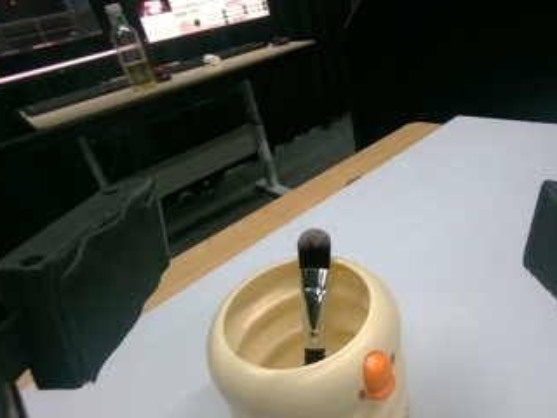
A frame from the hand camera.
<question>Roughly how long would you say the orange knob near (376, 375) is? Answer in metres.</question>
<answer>0.021 metres</answer>
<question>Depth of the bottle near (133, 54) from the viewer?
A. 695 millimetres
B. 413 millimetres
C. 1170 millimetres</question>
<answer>C. 1170 millimetres</answer>
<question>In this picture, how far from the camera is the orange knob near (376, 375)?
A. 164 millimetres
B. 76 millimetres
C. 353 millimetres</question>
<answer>A. 164 millimetres</answer>
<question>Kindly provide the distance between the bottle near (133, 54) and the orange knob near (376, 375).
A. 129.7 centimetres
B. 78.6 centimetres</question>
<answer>A. 129.7 centimetres</answer>
